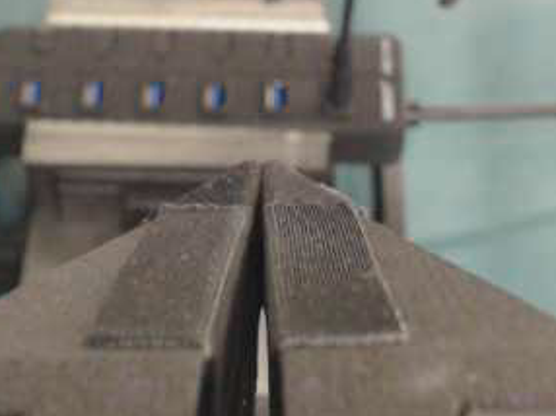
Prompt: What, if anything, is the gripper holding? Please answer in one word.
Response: Nothing

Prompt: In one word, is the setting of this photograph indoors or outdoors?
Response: Indoors

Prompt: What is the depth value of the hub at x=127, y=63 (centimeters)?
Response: The camera is 42.8 centimetres from the hub at x=127, y=63.

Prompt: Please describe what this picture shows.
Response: The picture shows a closed pair of dark gripper fingers with textured pads in front of a blurry black device that has a row of blue-marked ports and a cable attached, against a pale blue-green background.

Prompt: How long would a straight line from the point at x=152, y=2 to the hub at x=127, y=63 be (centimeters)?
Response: That's roughly 3.6 centimetres.

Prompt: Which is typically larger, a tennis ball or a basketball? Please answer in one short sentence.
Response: A basketball is typically larger than a tennis ball.

